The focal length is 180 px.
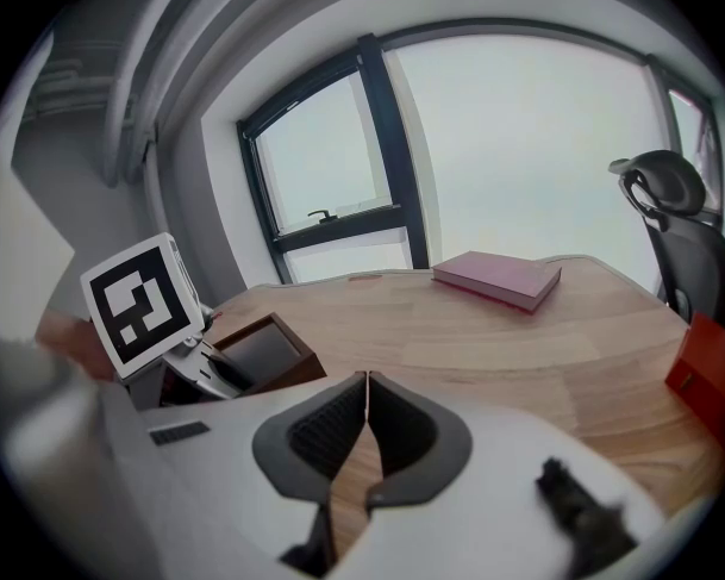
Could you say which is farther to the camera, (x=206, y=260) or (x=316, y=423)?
(x=206, y=260)

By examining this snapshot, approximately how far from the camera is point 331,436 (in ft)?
0.241

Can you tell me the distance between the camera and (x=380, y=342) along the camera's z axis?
26.7 cm

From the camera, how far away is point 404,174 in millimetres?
638

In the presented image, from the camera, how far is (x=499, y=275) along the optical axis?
0.286 m

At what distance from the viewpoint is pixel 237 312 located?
565mm

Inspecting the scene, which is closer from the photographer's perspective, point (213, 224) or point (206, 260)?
point (213, 224)

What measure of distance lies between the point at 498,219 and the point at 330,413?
2.993 feet

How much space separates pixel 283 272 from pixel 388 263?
729 millimetres

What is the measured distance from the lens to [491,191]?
0.605m

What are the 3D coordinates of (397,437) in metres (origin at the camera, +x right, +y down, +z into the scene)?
(0.017, 0.076, 0.077)

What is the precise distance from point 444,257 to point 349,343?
728mm

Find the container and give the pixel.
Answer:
(263, 349)

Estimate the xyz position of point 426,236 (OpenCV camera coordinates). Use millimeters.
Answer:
(279, -233, 734)

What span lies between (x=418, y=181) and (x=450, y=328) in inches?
25.77

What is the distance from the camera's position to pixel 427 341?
24.0 cm

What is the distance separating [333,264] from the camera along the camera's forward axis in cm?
105.8
